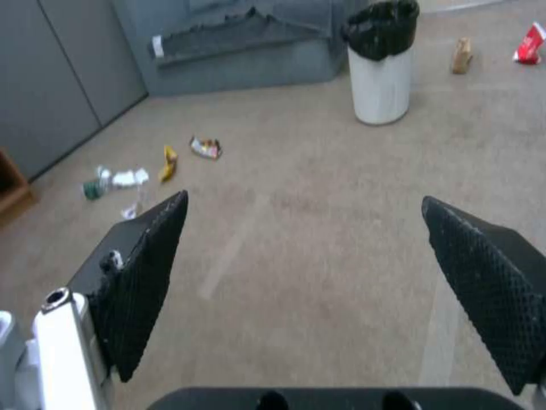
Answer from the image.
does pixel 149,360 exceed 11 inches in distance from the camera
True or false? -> true
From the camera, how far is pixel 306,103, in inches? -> Pixel 306,103 sits 51.2 inches from the camera.
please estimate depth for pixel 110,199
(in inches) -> The distance between the camera and pixel 110,199 comes out to 47.1 inches.
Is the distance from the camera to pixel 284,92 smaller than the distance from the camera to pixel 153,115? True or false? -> true
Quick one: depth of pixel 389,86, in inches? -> The distance between the camera and pixel 389,86 comes out to 36.9 inches.
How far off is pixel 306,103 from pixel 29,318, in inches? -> Measured in 3D, the distance from pixel 29,318 to pixel 306,103 is 46.3 inches.
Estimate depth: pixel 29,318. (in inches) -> The z-distance from the camera to pixel 29,318 is 32.8 inches.
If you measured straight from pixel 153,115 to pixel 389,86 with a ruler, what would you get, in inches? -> The estimated distance from pixel 389,86 to pixel 153,115 is 56.5 inches.
